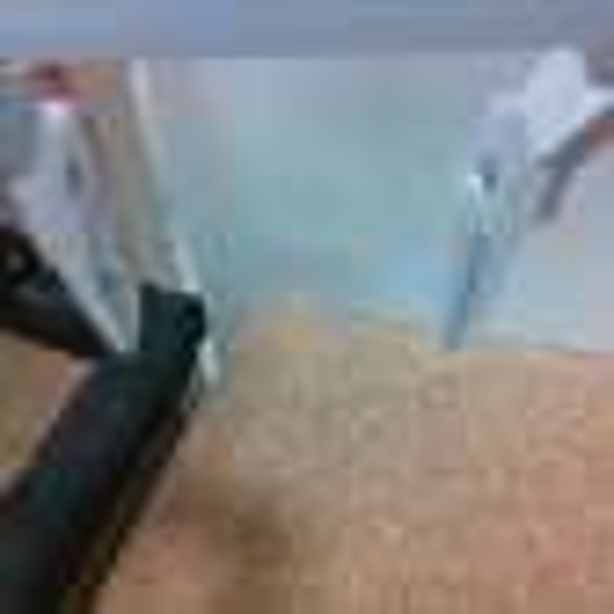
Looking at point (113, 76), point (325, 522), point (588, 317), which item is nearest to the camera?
point (113, 76)

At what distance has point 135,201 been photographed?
0.351 meters

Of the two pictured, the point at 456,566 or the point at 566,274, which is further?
the point at 566,274

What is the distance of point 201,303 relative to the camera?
27.6 centimetres

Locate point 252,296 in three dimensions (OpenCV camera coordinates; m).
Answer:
(-0.039, -0.008, 0.485)

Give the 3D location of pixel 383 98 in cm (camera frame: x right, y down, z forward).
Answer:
(3.4, -10.2, 37.5)

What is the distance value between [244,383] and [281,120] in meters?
0.146

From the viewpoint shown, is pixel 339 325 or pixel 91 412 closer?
pixel 91 412

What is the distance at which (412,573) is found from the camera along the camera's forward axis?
0.348 metres

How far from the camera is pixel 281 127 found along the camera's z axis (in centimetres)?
40.2

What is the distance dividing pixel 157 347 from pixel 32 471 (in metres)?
0.058

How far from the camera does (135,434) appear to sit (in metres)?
0.235

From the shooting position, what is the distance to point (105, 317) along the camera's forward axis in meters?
0.167

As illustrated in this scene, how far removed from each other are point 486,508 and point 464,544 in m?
0.023

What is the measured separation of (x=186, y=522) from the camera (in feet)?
1.217

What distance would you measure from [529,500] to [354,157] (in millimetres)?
193

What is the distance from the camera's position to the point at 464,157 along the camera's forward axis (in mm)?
384

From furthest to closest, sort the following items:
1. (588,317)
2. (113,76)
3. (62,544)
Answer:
(588,317) → (113,76) → (62,544)

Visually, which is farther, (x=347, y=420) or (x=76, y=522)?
(x=347, y=420)

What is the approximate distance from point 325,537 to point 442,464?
0.071 meters

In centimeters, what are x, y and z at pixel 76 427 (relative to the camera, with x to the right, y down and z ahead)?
(-6.9, 3.5, 22.5)

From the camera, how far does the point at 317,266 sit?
45.6 cm
